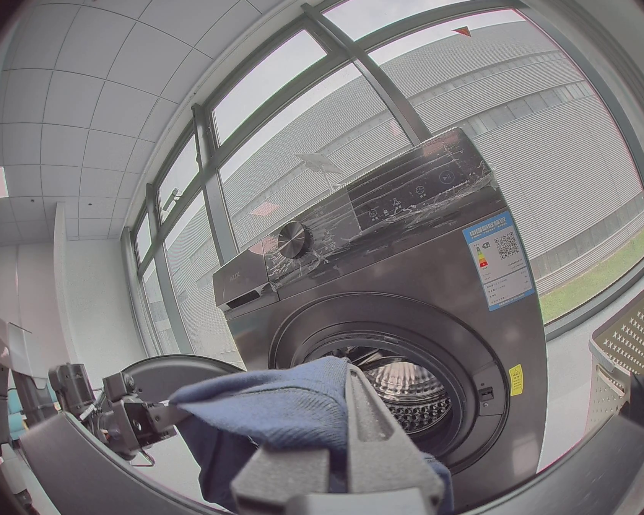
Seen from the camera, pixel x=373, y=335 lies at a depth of 280 millimetres.
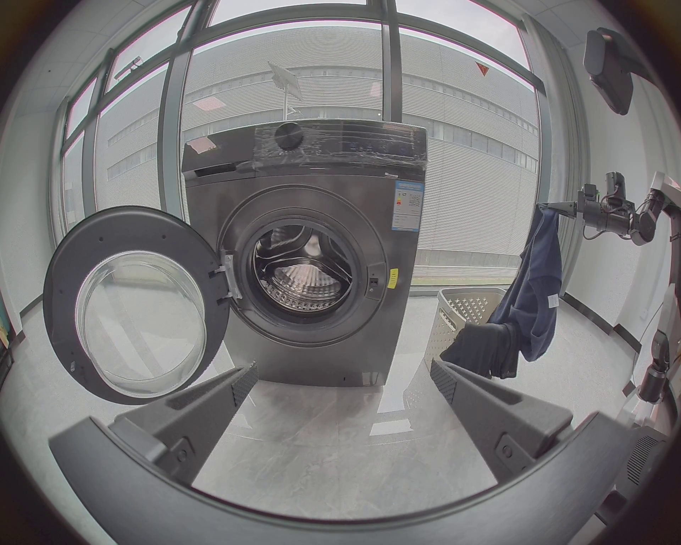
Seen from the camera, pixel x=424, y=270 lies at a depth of 1320 millimetres.
